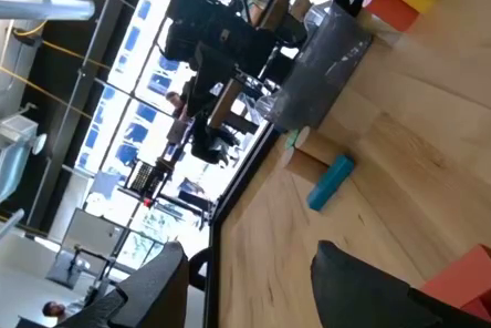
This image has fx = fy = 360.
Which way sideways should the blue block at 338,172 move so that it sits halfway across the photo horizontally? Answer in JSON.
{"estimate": "left"}
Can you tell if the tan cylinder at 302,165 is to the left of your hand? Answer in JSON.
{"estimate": false}
